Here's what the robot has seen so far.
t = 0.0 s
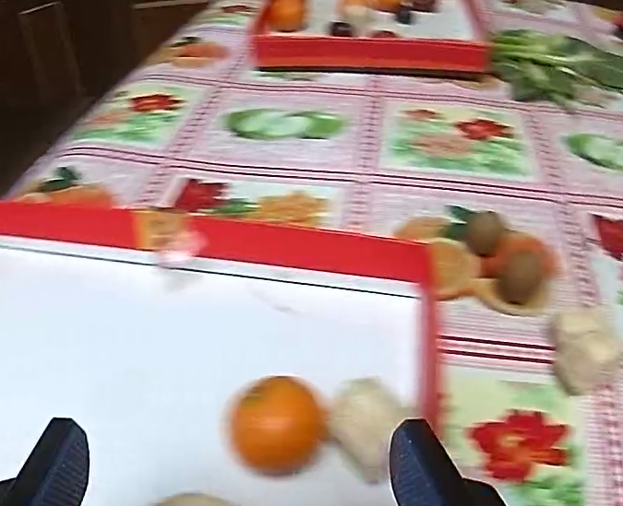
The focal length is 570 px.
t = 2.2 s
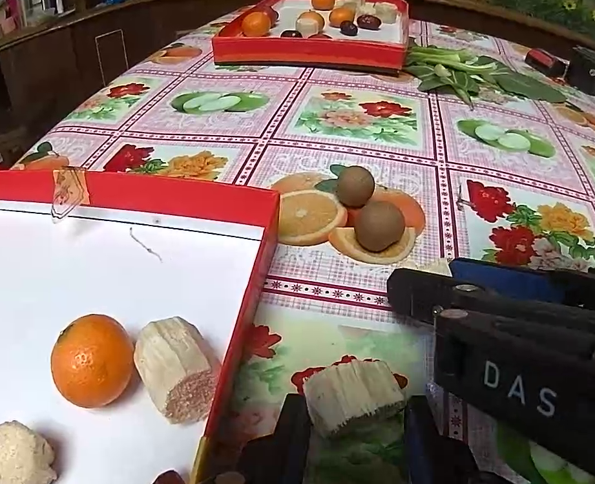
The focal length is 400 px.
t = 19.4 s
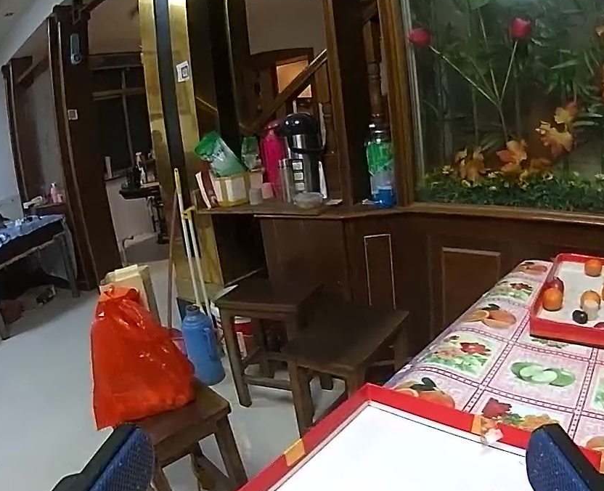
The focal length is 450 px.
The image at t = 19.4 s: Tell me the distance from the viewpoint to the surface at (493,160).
146.1 centimeters.

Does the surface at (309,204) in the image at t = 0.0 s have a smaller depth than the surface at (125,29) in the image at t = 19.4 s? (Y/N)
Y.

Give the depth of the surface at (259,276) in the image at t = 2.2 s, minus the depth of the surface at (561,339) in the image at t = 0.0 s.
-6.2 centimeters.

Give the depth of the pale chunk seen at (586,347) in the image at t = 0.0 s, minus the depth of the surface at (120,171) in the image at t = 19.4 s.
-496.4 centimeters.

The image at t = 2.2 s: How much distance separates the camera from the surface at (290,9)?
56.5 centimeters.

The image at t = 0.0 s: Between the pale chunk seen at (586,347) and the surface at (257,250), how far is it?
14.9 centimeters.

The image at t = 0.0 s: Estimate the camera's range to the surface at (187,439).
19.5 centimeters.

